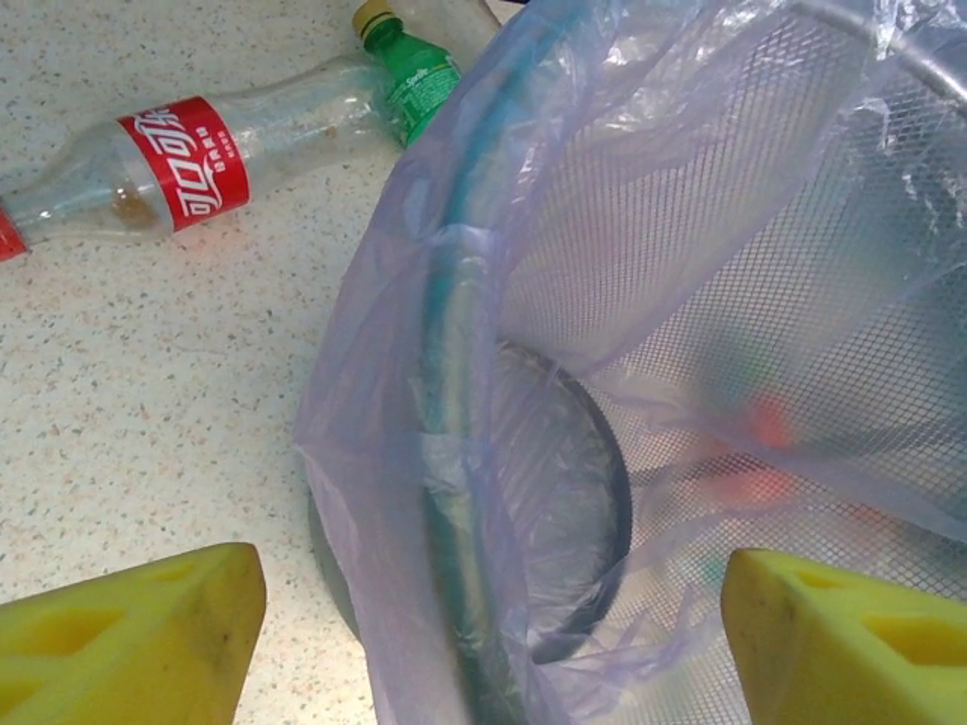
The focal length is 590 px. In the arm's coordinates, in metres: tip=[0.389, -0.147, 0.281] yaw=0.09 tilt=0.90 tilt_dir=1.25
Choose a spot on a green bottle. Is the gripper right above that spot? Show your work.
Green bottle: pixel (425, 71)
Where the gripper would land: (491, 577)
Offset right in the picture ≈ 0.050 m (measured parallel to the ground, though from here the point appears left of the landing spot)
Offset up in the picture ≈ 0.305 m
Picture right, in the arm's axes = (cos(yaw), sin(yaw)) = (cos(0.09), sin(0.09)) = (0.996, 0.090)
Picture up, in the arm's axes = (-sin(yaw), cos(yaw)) = (-0.090, 0.996)
Move = offset right * picture right + offset up * picture up = 0.050 * (0.996, 0.090) + 0.305 * (-0.090, 0.996) = (0.022, 0.308) m
Target = tip + move = (0.389, -0.147) + (0.022, 0.308) = (0.411, 0.161) m
Length of the move = sqrt(0.022^2 + 0.308^2) = 0.309 m
Lined up (within 0.02 m)? 0.309 >= 0.02, so no
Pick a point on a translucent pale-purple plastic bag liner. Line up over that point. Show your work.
Translucent pale-purple plastic bag liner: pixel (692, 203)
Where the gripper would land: (491, 577)
Offset right in the picture ≈ 0.117 m
Offset up in the picture ≈ 0.138 m
Picture right, in the arm's axes = (cos(yaw), sin(yaw)) = (cos(0.09), sin(0.09)) = (0.996, 0.090)
Picture up, in the arm's axes = (-sin(yaw), cos(yaw)) = (-0.090, 0.996)
Move = offset right * picture right + offset up * picture up = 0.117 * (0.996, 0.090) + 0.138 * (-0.090, 0.996) = (0.104, 0.148) m
Target = tip + move = (0.389, -0.147) + (0.104, 0.148) = (0.493, 0.001) m
Length of the move = sqrt(0.104^2 + 0.148^2) = 0.181 m
Lined up before moving (within 0.02 m)? 0.181 >= 0.02, so no
